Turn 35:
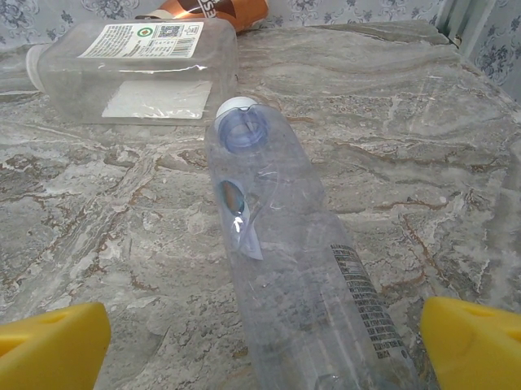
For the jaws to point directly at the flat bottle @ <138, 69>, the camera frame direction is up.
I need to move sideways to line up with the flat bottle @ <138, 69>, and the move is 3.5 inches left.
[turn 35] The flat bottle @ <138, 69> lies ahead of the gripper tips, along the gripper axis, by 6.9 inches.
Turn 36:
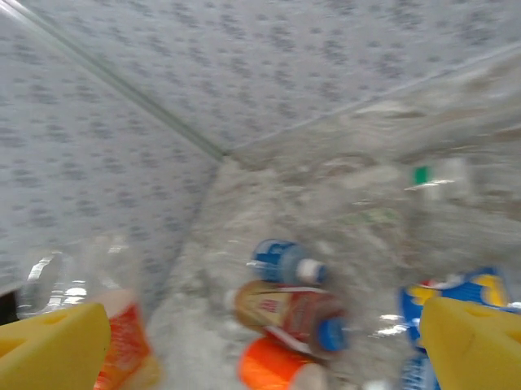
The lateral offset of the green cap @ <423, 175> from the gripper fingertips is 6.6 inches right.
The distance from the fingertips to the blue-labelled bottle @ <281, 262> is 12.7 inches.
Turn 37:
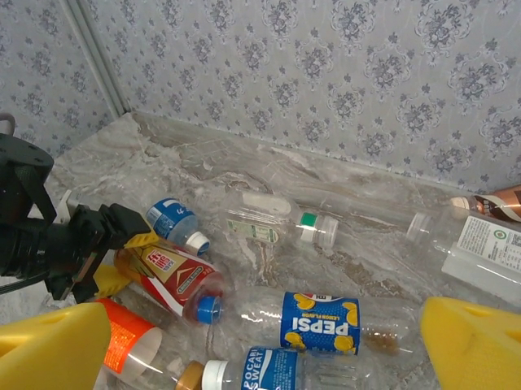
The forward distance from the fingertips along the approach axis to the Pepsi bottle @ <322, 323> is 6.2 inches.
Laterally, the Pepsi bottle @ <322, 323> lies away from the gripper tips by 2.3 inches right.
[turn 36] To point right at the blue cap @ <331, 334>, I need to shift 2.7 inches right and 7.4 inches down.
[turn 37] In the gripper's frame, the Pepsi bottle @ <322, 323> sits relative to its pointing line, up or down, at 6.8 inches down.
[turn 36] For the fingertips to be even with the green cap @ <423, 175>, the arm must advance 9.2 inches.
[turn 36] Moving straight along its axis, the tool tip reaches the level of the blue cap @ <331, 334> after 6.2 inches.
